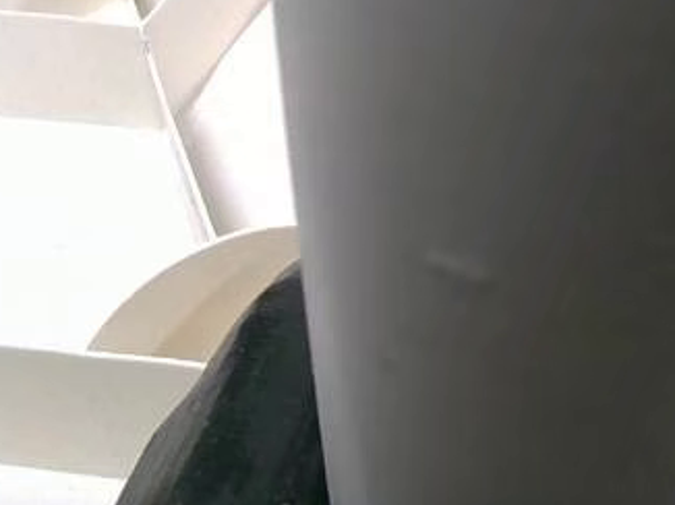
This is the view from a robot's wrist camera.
The 3D distance between the spot at pixel 473,77 and the spot at pixel 518,203 comes to 0.8 cm.
The real-world distance between the spot at pixel 622,13 and the spot at pixel 208,501 is approximately 4.1 cm.
In this image, the depth of the spot at pixel 473,77 is roughly 4.7 cm.
